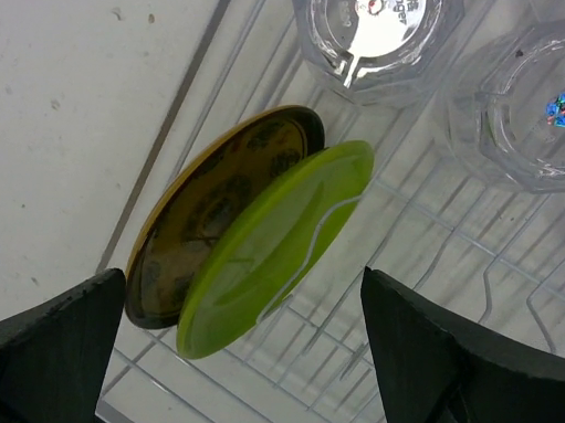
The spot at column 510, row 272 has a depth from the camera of 28.7 centimetres.
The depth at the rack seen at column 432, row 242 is 29.4 centimetres.
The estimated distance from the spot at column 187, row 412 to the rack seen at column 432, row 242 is 25.8 centimetres.
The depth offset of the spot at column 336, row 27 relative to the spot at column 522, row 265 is -11.1 centimetres.
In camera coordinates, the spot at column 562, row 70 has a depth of 16.1 centimetres.
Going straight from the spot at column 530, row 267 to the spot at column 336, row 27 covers 20.8 centimetres.
